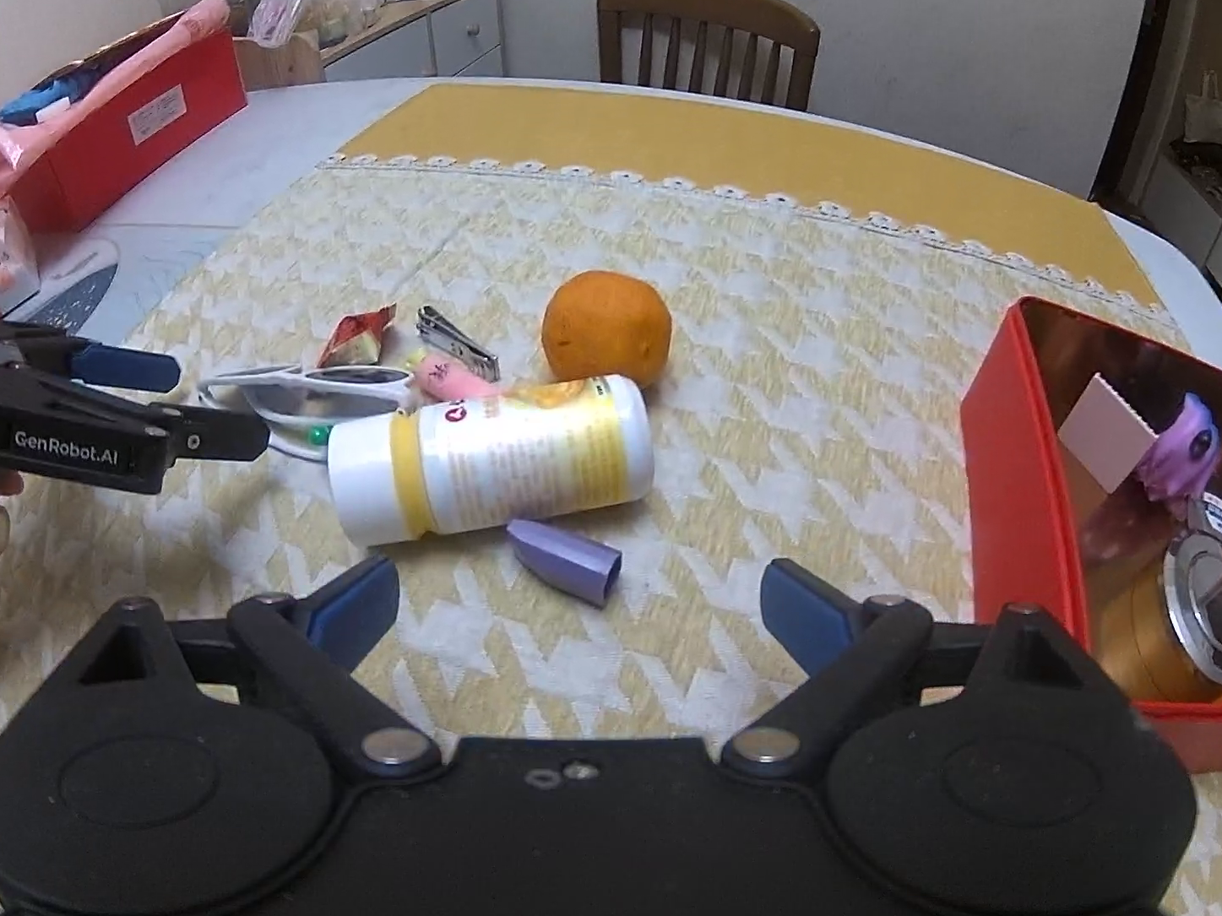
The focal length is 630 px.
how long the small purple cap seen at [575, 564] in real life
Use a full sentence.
Measured along its longest side, the small purple cap seen at [575, 564] is about 1.5 inches.
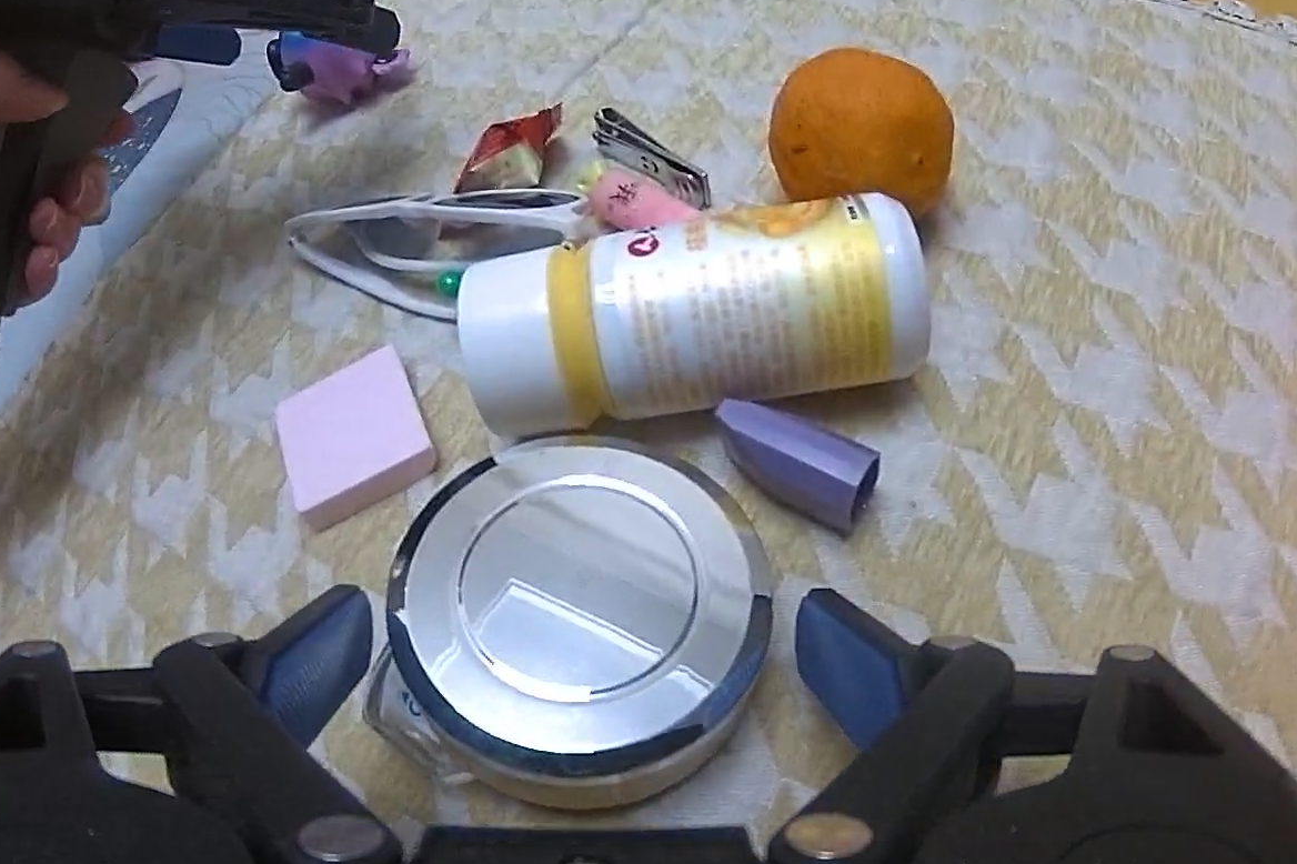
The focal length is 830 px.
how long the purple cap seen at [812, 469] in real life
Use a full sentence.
Measured along its longest side, the purple cap seen at [812, 469] is about 1.5 inches.
